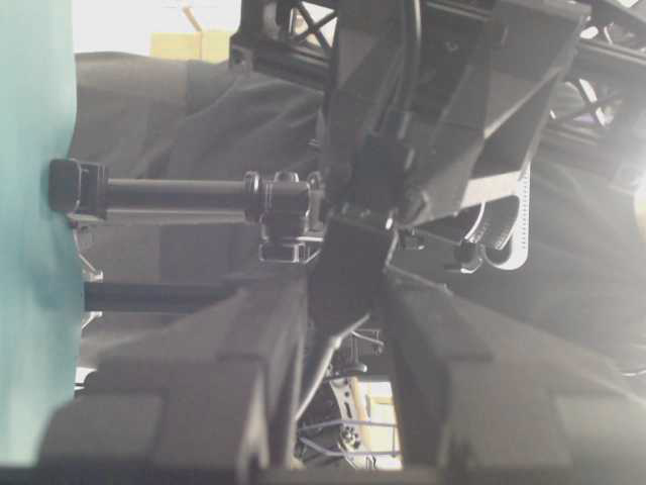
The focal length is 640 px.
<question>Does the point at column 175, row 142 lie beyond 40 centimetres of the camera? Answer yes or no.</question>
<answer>Yes</answer>
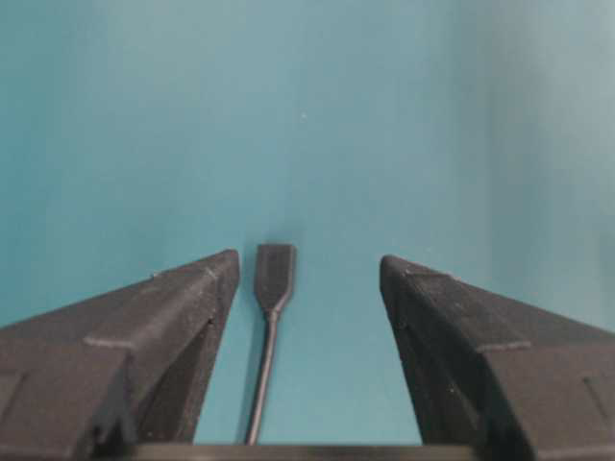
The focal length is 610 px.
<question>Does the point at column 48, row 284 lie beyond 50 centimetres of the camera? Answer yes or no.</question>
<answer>No</answer>
